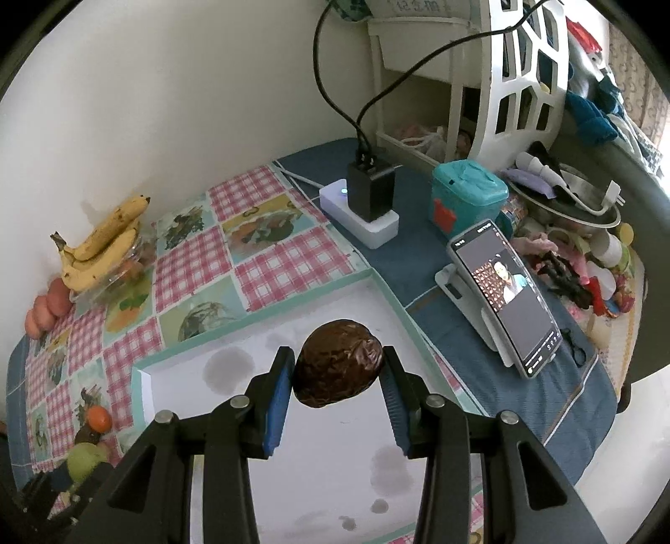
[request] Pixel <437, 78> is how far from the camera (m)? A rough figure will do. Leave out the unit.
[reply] 0.28
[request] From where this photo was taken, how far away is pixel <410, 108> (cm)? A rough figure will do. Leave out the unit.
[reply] 45
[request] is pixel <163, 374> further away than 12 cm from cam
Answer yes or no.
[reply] Yes.
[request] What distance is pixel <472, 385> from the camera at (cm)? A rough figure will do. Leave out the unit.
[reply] 20
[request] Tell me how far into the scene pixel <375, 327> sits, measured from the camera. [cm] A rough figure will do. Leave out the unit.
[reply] 25
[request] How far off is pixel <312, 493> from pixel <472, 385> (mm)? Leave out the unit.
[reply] 173
